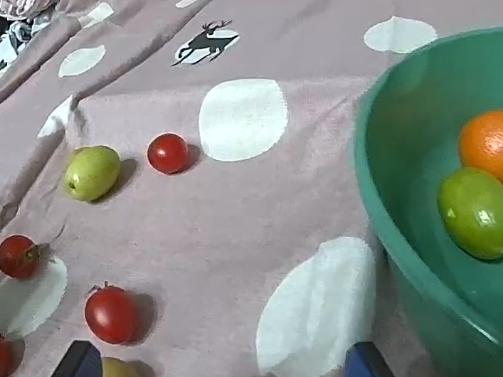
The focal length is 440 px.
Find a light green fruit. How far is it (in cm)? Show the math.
Position in the image: (92, 168)
Endpoints: (80, 200), (103, 146)
Apparent size = √((103 − 80)² + (200 − 146)²) = 59 px
Real size ≈ 4.2 cm
Depth = focal length × real size / apparent size = 440 × 4.2 / 59 = 31.3 cm
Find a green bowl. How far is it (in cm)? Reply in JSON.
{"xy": [496, 342], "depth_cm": 9.1}
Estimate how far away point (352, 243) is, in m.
0.183
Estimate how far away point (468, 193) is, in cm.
18.0
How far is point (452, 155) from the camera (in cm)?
21.5
